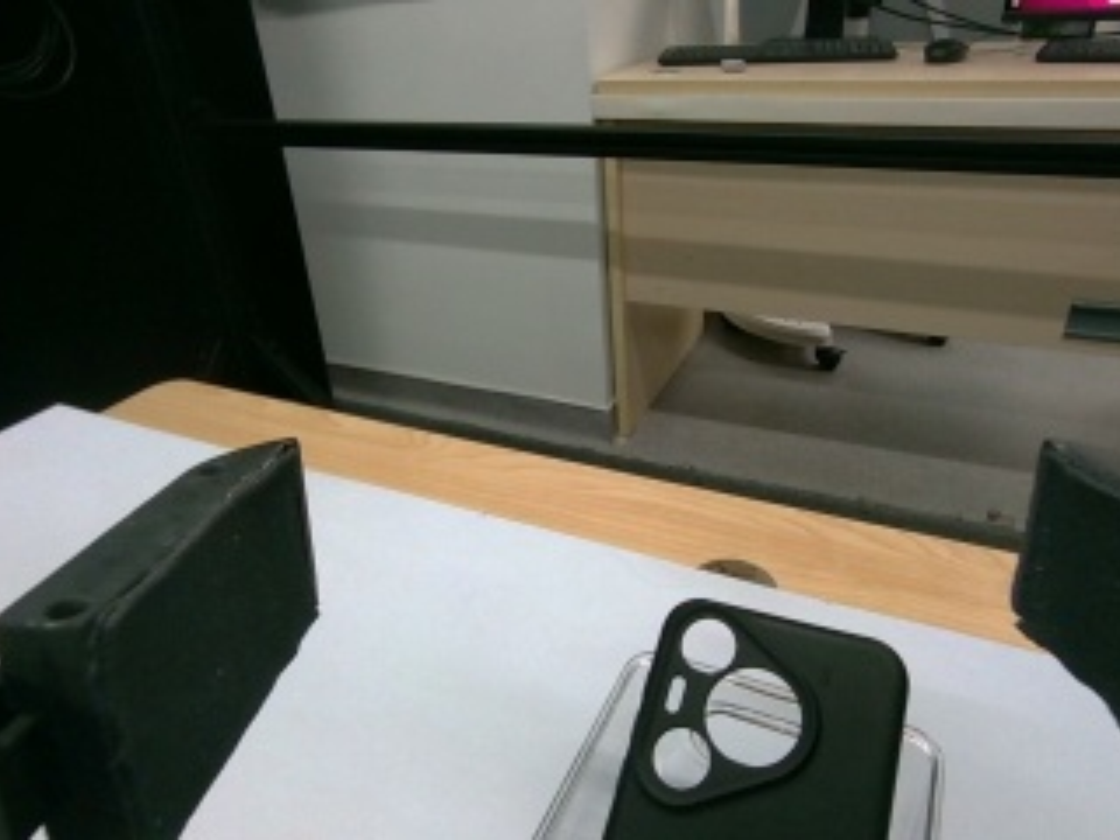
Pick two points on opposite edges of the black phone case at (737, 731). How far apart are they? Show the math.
Real size ≈ 7.5 cm
Endpoints: (640, 717), (896, 754)
Size in pixels = √((896 − 640)² + (754 − 717)²) = 259 px
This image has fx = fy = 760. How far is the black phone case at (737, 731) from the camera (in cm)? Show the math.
Depth = focal length × real size / size in pixels = 760 × 7.5 / 259 = 22.0 cm
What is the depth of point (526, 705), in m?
0.33
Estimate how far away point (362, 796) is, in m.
0.30
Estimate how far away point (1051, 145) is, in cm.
84.0
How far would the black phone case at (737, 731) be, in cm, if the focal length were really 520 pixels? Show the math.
Depth = focal length × real size / size in pixels = 520 × 7.5 / 259 = 15.1 cm
